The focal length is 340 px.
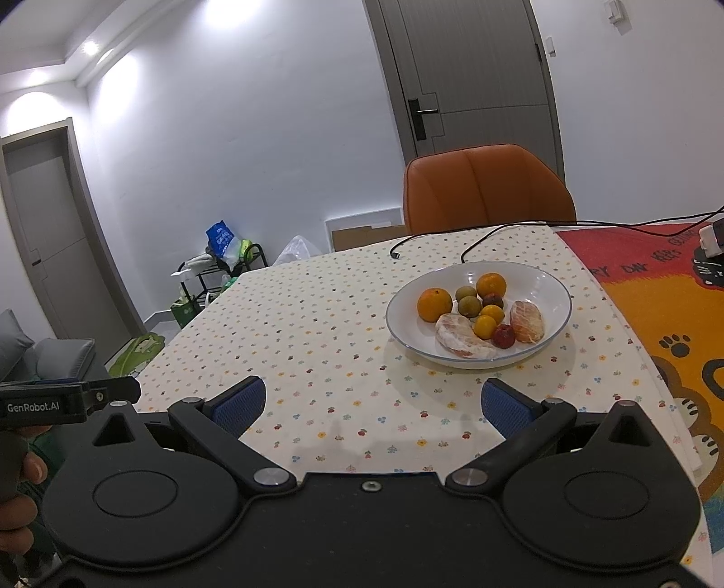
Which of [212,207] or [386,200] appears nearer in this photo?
[386,200]

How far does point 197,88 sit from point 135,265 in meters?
1.543

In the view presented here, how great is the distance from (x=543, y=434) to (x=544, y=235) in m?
0.590

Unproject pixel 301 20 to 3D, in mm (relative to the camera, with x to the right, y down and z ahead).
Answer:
(-392, -1544, 1364)

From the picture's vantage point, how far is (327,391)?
0.340m

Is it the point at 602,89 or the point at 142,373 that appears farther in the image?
the point at 602,89

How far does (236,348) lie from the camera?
0.460m

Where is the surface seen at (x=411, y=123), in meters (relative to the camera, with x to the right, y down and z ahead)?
(0.206, -0.919, 1.591)

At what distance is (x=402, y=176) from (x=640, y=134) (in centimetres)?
124.0

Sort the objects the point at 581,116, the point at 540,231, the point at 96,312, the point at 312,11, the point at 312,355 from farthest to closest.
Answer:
1. the point at 96,312
2. the point at 312,11
3. the point at 581,116
4. the point at 540,231
5. the point at 312,355

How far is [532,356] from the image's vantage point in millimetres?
310

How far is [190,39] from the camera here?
4.705 ft

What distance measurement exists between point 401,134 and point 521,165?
3.382 feet

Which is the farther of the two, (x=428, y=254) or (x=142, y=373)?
(x=428, y=254)

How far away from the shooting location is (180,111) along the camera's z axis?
1.682m

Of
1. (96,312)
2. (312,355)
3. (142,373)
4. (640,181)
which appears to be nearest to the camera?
(312,355)

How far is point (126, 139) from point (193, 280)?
1.241 meters

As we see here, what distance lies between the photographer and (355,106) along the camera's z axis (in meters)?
1.593

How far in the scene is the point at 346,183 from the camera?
1.809 meters

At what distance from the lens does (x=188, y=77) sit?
1.567 m

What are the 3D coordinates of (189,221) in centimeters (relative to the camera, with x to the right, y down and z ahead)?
(-126.5, -53.5, 205.8)

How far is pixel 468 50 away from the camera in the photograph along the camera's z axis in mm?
1345

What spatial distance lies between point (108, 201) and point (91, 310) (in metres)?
0.893
